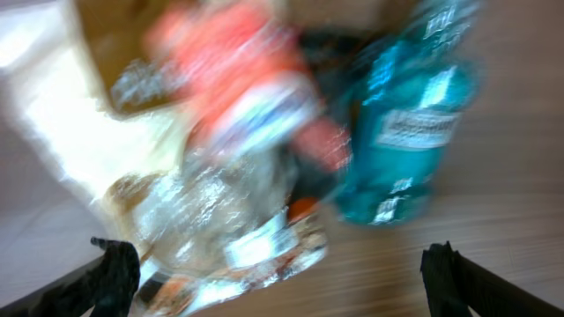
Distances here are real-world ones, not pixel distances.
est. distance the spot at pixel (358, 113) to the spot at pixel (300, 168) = 5.4 cm.
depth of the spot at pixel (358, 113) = 19.4 cm.
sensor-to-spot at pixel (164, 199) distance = 19.0 cm.
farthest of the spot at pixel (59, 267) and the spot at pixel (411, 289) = The spot at pixel (411, 289).
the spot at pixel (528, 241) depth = 34.5 cm.
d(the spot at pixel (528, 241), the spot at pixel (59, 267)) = 48.8 cm.
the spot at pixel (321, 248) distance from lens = 24.1 cm.
